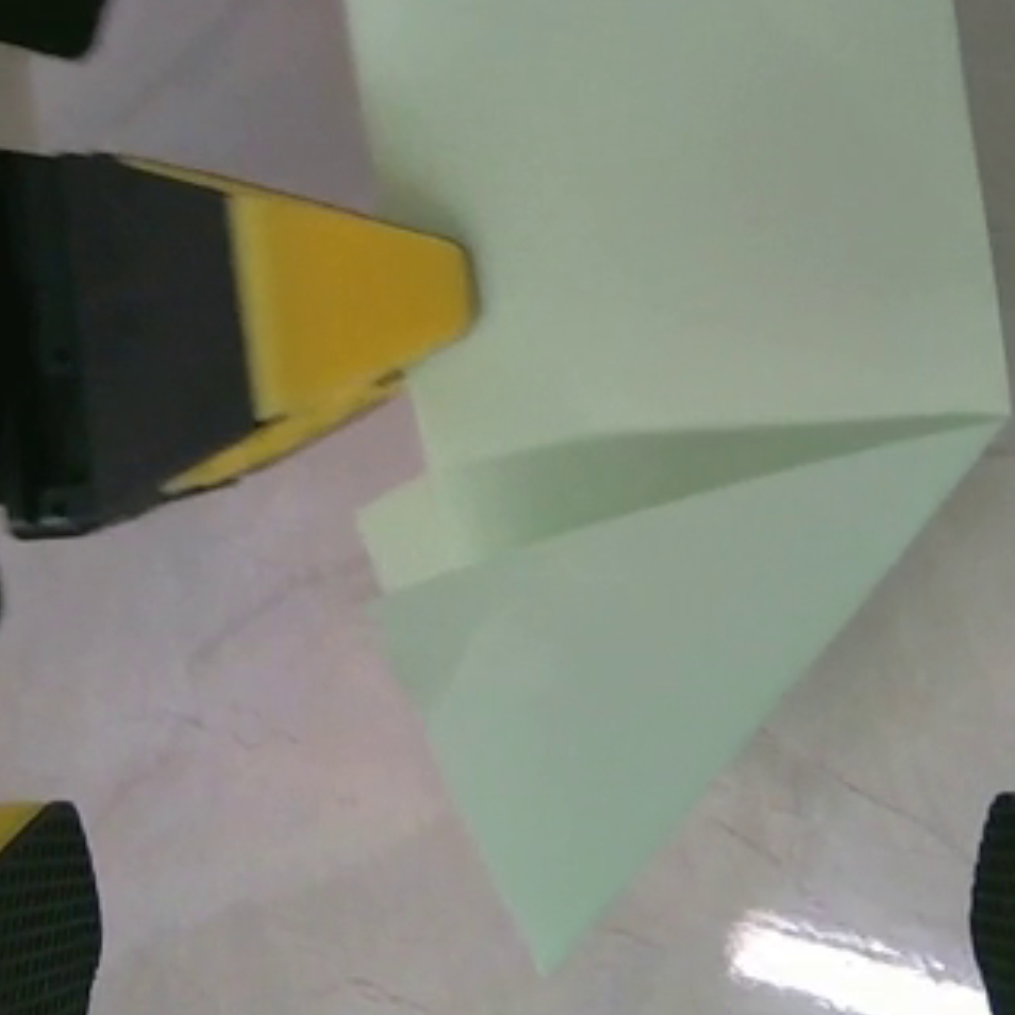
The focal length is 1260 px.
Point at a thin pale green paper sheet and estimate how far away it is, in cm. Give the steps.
Position in the image: (659, 52)
Edge pixels: (413, 395), (994, 312)
Size in pixels = √((994 − 413)² + (395 − 312)²) = 587 px
Physical size ≈ 9.3 cm
Depth = focal length × physical size ÷ size in pixels = 1260 × 9.3 ÷ 587 = 20.0 cm
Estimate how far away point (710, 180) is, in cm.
18.8
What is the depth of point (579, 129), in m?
0.197
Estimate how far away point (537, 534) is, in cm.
20.1
